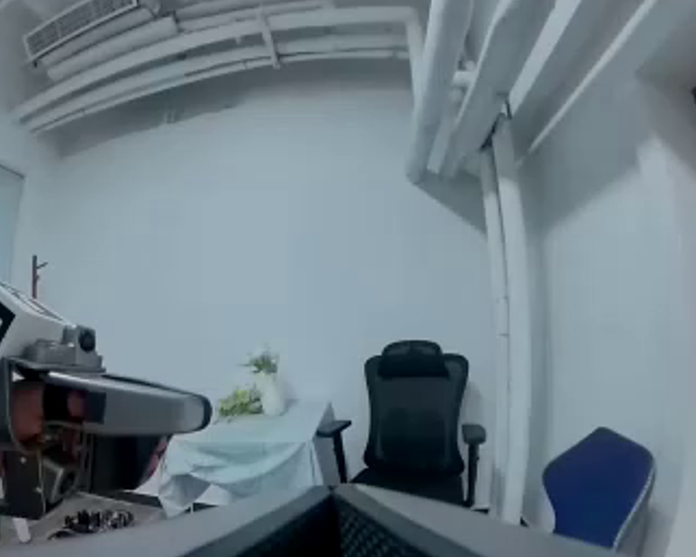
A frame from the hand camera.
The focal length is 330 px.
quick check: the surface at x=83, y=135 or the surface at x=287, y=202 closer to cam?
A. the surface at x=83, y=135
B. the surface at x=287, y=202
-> B. the surface at x=287, y=202
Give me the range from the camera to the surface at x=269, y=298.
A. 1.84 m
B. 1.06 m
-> A. 1.84 m
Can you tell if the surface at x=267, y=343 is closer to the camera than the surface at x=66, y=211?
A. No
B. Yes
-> B. Yes
